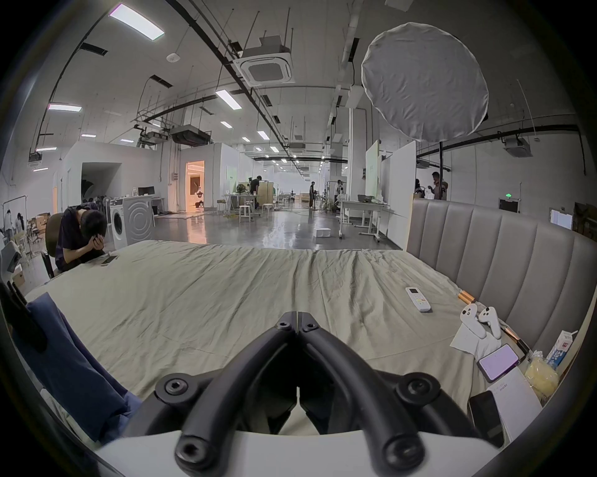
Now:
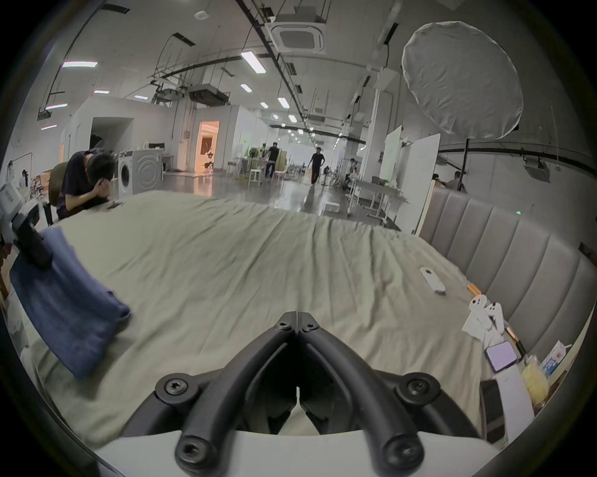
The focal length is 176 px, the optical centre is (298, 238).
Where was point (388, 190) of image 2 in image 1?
[375, 206]
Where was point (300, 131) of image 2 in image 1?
[284, 160]
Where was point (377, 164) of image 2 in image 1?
[361, 181]
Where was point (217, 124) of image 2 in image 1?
[202, 163]
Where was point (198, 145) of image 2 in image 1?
[187, 185]
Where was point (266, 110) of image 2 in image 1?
[248, 144]
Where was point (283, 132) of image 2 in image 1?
[267, 163]
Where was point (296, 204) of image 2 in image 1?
[289, 234]
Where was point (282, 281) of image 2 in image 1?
[262, 326]
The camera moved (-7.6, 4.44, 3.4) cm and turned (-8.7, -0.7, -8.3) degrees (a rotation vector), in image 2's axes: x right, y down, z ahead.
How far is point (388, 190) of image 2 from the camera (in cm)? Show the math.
Same point in image 1: (375, 206)
Lens distortion: too large to triangulate
Depth ≈ 303.0 cm
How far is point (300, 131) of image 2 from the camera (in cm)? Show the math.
Same point in image 1: (284, 160)
Lens distortion: too large to triangulate
Depth ≈ 648.2 cm
